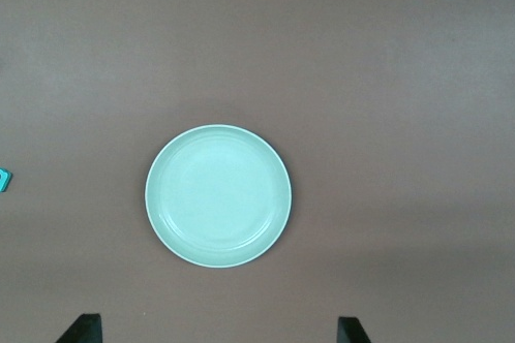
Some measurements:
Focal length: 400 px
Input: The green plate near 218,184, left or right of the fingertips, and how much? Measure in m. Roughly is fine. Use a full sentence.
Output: The lateral shift required before the jaws line up with the green plate near 218,184 is 0.03 m left.
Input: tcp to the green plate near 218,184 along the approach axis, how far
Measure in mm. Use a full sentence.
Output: Moving straight along its axis, the tool tip reaches the level of the green plate near 218,184 after 401 mm.
